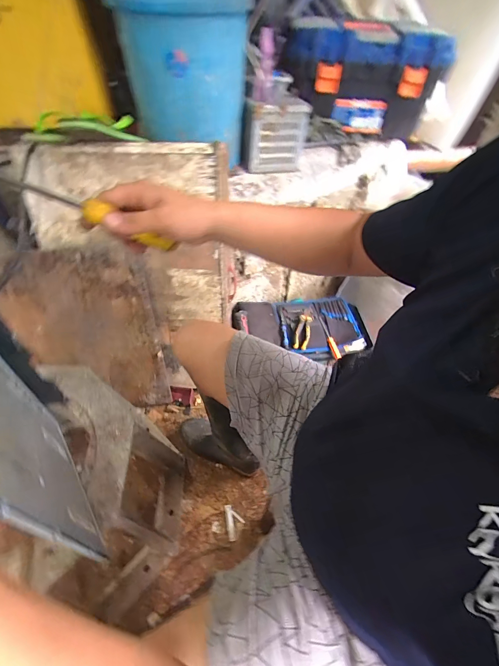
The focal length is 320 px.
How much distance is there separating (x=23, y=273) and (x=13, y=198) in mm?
353

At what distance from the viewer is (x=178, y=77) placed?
2.197ft

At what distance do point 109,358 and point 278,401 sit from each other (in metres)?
0.583

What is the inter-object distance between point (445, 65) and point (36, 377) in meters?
1.273

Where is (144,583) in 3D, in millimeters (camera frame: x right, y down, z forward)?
(-235, 560, 718)

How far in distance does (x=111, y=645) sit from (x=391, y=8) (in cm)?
213.6

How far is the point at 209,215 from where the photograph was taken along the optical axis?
0.350m

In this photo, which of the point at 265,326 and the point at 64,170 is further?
the point at 265,326

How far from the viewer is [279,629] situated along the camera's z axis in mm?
335

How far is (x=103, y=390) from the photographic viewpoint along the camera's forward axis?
63.1cm

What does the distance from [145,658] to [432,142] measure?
1837mm

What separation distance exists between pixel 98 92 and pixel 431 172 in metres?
1.442

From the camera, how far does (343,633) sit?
0.341 metres

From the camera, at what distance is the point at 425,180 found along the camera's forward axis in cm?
152.6

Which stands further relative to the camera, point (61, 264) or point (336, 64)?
point (336, 64)

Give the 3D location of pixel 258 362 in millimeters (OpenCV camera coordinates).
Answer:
(15, 50, 546)

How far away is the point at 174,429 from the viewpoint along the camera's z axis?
94.9 cm

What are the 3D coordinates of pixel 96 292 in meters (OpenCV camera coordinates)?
(-0.390, -0.103, 0.820)

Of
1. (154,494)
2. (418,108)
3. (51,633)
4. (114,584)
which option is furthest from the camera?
(418,108)

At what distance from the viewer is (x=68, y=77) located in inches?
28.87

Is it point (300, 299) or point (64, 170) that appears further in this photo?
point (300, 299)

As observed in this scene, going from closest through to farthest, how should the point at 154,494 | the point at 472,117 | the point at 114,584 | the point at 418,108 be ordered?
the point at 114,584, the point at 154,494, the point at 418,108, the point at 472,117

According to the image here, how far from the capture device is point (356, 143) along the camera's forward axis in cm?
100.9
